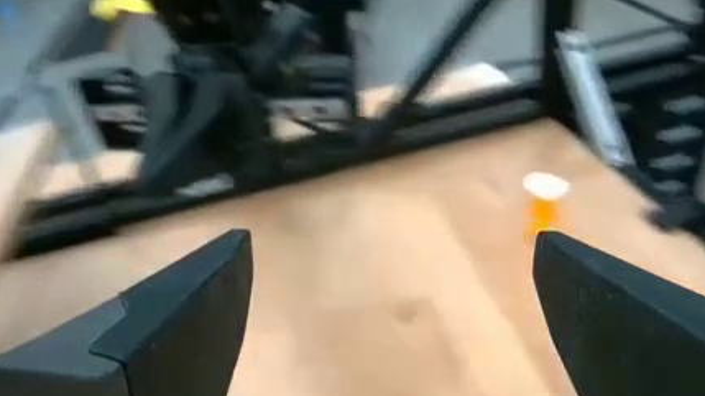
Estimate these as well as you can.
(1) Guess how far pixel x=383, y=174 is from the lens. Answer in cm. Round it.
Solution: 60
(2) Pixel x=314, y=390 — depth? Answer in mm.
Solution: 398
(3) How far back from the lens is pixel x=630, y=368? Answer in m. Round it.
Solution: 0.08
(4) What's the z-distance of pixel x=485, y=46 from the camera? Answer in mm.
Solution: 2695
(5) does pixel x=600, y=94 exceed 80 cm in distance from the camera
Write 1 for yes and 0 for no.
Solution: 0
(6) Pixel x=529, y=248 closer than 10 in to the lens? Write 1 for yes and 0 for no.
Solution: 0
